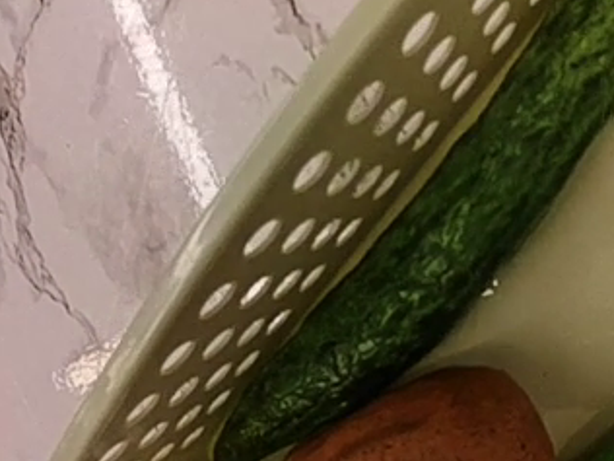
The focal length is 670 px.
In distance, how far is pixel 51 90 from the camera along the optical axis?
0.22 m

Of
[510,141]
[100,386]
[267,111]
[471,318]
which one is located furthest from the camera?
[267,111]

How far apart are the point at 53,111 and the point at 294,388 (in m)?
0.13

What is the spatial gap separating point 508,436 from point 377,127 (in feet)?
0.22

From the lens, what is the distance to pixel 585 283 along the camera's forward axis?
0.16m

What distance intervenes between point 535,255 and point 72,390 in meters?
0.16

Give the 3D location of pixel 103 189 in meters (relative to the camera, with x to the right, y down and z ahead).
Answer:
(-0.067, -0.014, 0.215)

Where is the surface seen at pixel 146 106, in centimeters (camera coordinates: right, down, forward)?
(-5.1, -3.9, 20.7)

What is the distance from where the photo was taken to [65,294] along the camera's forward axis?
22.4 cm

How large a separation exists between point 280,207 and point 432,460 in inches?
2.30

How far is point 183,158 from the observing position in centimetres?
20.4

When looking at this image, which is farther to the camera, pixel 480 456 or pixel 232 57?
pixel 232 57

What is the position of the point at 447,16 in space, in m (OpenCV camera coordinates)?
(0.024, -0.037, 0.111)

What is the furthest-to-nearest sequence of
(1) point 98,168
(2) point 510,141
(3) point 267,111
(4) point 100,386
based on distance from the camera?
(1) point 98,168, (3) point 267,111, (2) point 510,141, (4) point 100,386

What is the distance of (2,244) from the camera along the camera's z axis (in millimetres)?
233

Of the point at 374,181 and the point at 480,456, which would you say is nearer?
the point at 480,456

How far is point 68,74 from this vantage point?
0.715 feet

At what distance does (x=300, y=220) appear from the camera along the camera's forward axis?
0.418 ft

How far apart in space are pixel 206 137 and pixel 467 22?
0.10m

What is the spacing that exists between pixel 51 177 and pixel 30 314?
0.163ft

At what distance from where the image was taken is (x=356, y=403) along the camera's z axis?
0.547ft

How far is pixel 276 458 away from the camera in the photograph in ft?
0.63

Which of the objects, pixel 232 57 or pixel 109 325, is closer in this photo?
pixel 232 57
